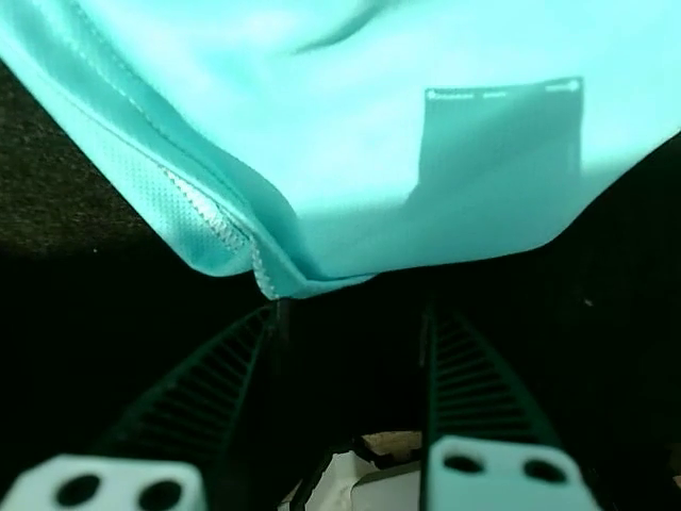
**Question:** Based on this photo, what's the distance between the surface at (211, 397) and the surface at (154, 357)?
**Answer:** 9.4 cm

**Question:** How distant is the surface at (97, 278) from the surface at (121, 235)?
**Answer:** 2.0 cm

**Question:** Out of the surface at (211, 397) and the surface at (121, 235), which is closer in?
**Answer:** the surface at (211, 397)

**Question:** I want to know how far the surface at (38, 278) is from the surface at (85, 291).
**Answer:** 1.5 cm

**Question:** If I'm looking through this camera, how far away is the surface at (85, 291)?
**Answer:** 16.4 cm

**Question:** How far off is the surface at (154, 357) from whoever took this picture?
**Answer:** 18.0 cm

